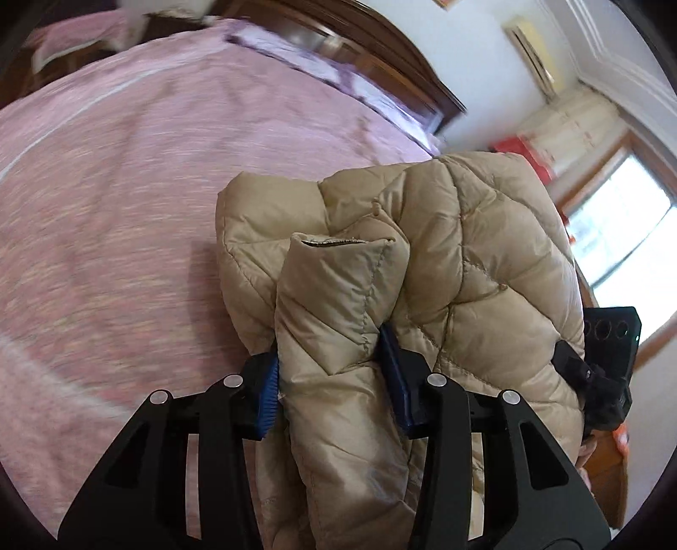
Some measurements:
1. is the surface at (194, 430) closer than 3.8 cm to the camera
No.
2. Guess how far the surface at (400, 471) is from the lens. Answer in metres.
0.079 m.
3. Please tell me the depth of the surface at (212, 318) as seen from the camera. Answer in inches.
6.6 in.
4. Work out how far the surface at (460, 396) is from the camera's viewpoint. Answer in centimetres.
6.5 cm.
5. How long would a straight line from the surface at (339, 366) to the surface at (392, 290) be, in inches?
1.5 in.
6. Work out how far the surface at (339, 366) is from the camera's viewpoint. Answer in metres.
0.099 m.
